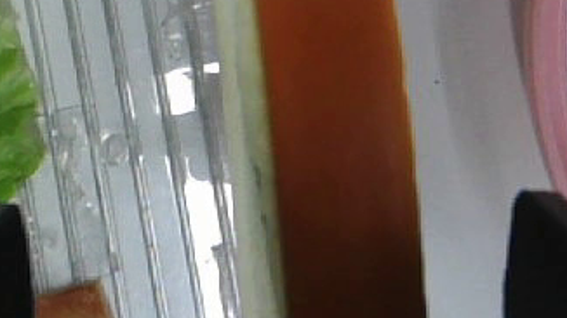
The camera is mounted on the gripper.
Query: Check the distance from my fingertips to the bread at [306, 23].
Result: 3.7cm
